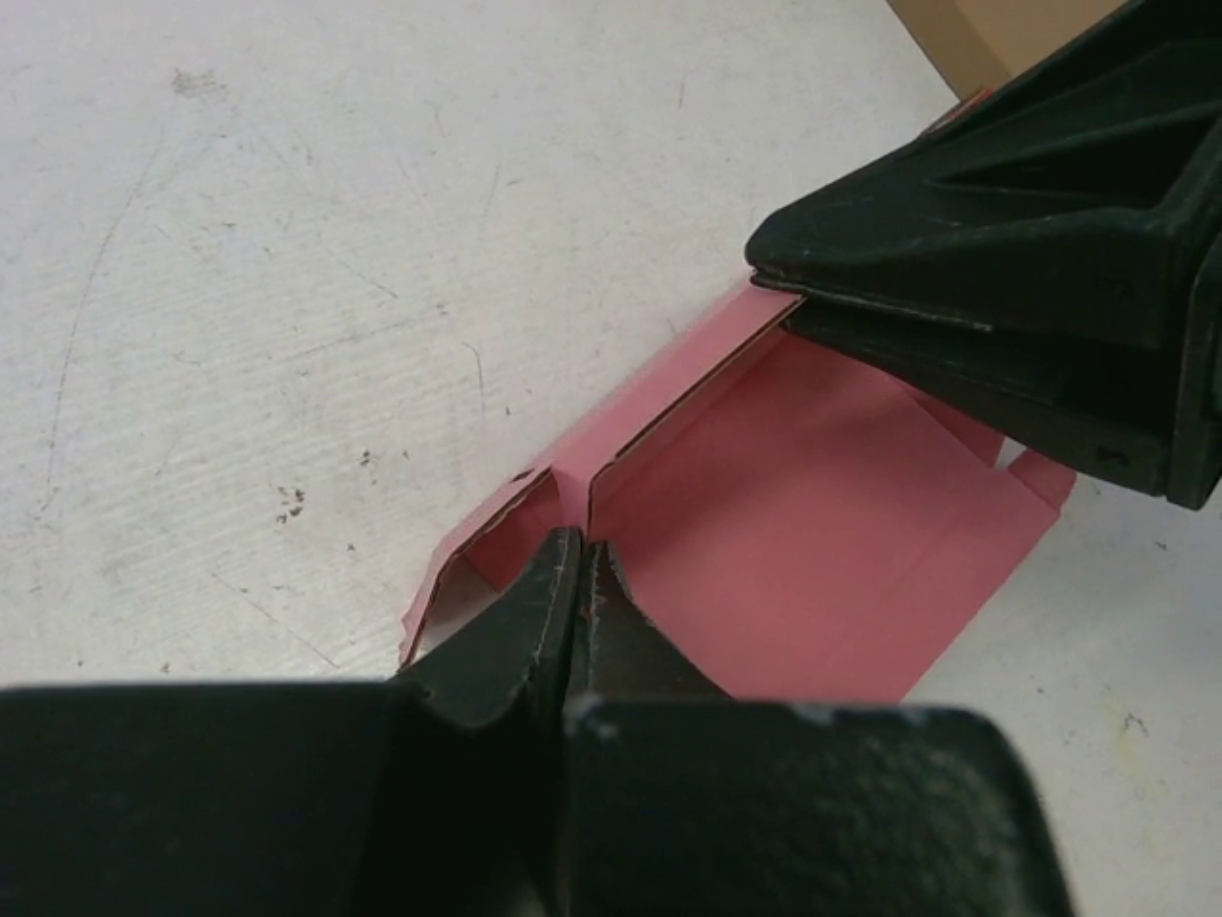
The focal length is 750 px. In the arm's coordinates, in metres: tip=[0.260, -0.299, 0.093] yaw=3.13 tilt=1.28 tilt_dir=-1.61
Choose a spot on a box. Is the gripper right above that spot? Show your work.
Box: at (982, 42)
Going straight down, the gripper lands at: (563, 625)
Gap right in the picture: about 0.154 m
Gap up in the picture: about 0.226 m
Picture right, in the arm's axes = (cos(yaw), sin(yaw)) = (cos(3.13), sin(3.13)) = (-1.000, 0.012)
Picture up, in the arm's axes = (-sin(yaw), cos(yaw)) = (-0.012, -1.000)
Move = gap right * picture right + gap up * picture up = 0.154 * (-1.000, 0.012) + 0.226 * (-0.012, -1.000) = (-0.157, -0.224) m
Goal = tip + move = (0.260, -0.299) + (-0.157, -0.224) = (0.103, -0.523) m
Distance to move = sqrt((-0.157)^2 + (-0.224)^2) = 0.274 m
Lined up (within 0.02 m)? 0.274 >= 0.02, so no
